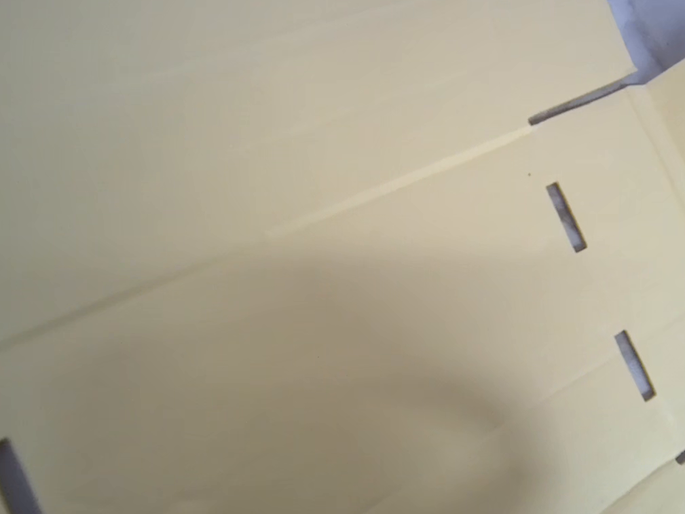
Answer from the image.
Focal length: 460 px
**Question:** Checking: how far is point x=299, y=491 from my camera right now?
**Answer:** Approximately 4.2 in

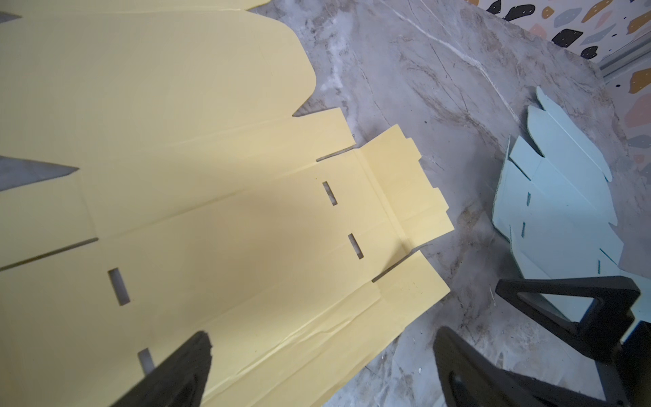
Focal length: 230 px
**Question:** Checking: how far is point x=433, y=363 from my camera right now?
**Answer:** Approximately 7.4 in

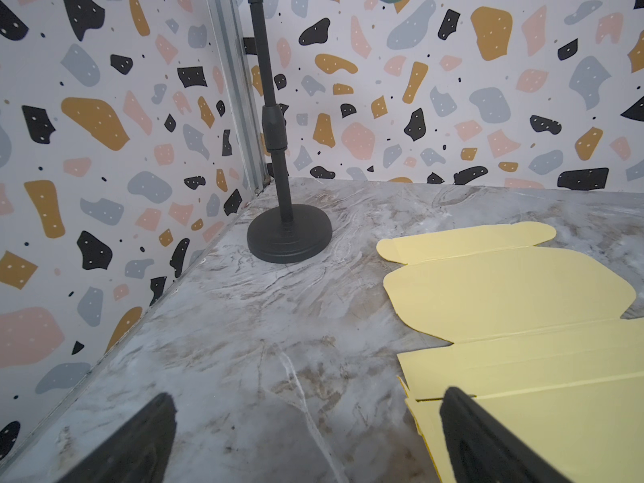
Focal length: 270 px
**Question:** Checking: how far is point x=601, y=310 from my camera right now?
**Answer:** Approximately 9.8 in

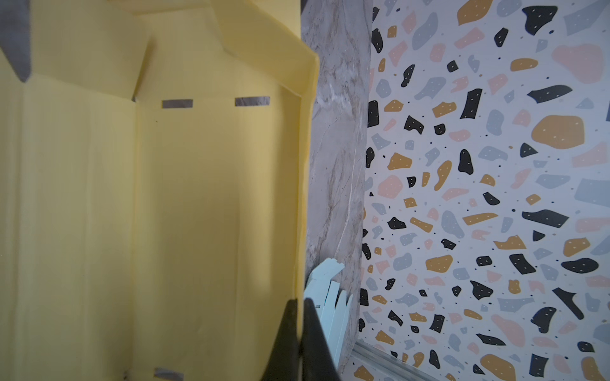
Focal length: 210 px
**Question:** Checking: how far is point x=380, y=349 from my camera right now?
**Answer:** Approximately 26.1 in

